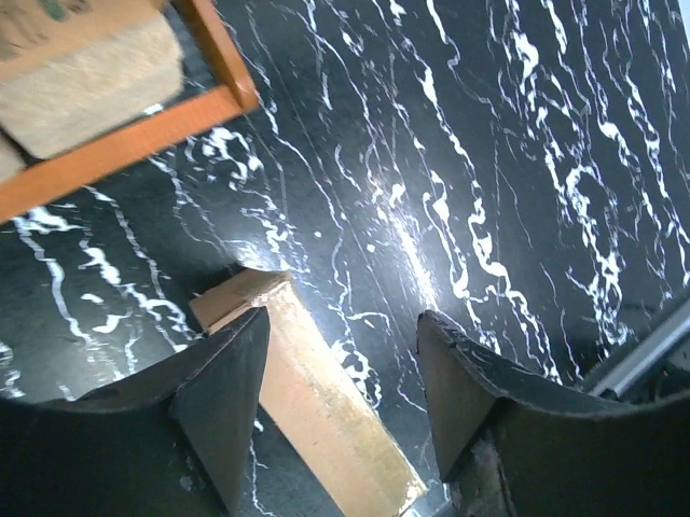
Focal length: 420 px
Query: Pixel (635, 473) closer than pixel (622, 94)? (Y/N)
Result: Y
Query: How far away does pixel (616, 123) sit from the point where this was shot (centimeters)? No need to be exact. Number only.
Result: 47
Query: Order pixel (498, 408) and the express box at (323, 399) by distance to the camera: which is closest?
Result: pixel (498, 408)
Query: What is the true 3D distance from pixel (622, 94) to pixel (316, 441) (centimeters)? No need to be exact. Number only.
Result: 50
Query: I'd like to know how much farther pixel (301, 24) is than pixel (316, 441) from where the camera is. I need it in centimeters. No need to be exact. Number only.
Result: 8
